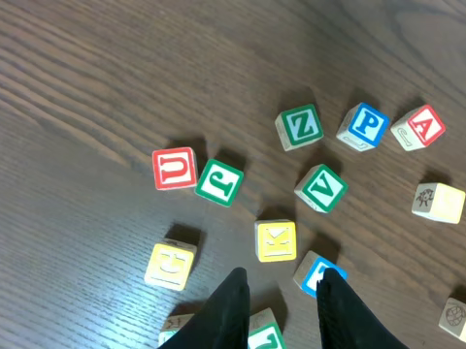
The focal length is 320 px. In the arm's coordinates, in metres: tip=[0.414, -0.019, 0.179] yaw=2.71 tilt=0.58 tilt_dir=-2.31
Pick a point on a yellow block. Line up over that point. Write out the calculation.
Yellow block: at (275, 233)
Spot straight below the gripper: (237, 230)
Gap right in the picture ≈ 0.028 m
Gap up in the picture ≈ 0.001 m
Picture right, in the arm's axes = (cos(yaw), sin(yaw)) = (cos(2.71), sin(2.71)) = (-0.908, 0.418)
Picture up, in the arm's axes = (-sin(yaw), cos(yaw)) = (-0.418, -0.908)
Move = gap right × picture right + gap up × picture up = 0.028 × (-0.908, 0.418) + 0.001 × (-0.418, -0.908) = (-0.026, 0.011) m
Target = tip + move = (0.414, -0.019) + (-0.026, 0.011) = (0.388, -0.008) m
Distance to move = √((-0.026)² + 0.011²) = 0.028 m
Lined up already (within 0.02 m)? 0.028 ≥ 0.02, so no
